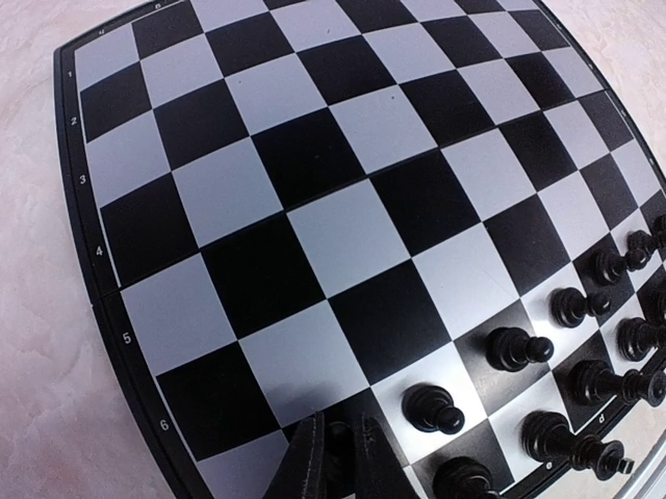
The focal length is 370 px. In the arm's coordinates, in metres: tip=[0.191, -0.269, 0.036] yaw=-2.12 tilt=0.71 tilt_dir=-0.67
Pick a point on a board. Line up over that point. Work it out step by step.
Board: pixel (323, 191)
Going straight down, the gripper lands at: (334, 422)
Error right in the image: about -0.002 m
Error up in the image: about 0.076 m
Image right, in the arm's axes = (cos(yaw), sin(yaw)) = (cos(-2.12), sin(-2.12)) = (-0.522, -0.853)
Image up, in the arm's axes = (-sin(yaw), cos(yaw)) = (0.853, -0.522)
Move = error right * image right + error up * image up = -0.002 * (-0.522, -0.853) + 0.076 * (0.853, -0.522) = (0.066, -0.038) m
New position = tip + move = (0.191, -0.269) + (0.066, -0.038) = (0.257, -0.307) m
Length of the move = sqrt(0.066^2 + (-0.038)^2) = 0.076 m
Already lined up (within 0.02 m)? 0.076 >= 0.02, so no
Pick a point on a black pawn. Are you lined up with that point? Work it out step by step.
Black pawn: pixel (569, 307)
Going straight down, the gripper lands at: (334, 422)
Error right in the image: about 0.088 m
Error up in the image: about 0.033 m
Image right, in the arm's axes = (cos(yaw), sin(yaw)) = (cos(-2.12), sin(-2.12)) = (-0.522, -0.853)
Image up, in the arm's axes = (-sin(yaw), cos(yaw)) = (0.853, -0.522)
Move = error right * image right + error up * image up = 0.088 * (-0.522, -0.853) + 0.033 * (0.853, -0.522) = (-0.018, -0.092) m
New position = tip + move = (0.191, -0.269) + (-0.018, -0.092) = (0.173, -0.361) m
Length of the move = sqrt((-0.018)^2 + (-0.092)^2) = 0.094 m
Lined up (within 0.02 m)? 0.094 >= 0.02, so no
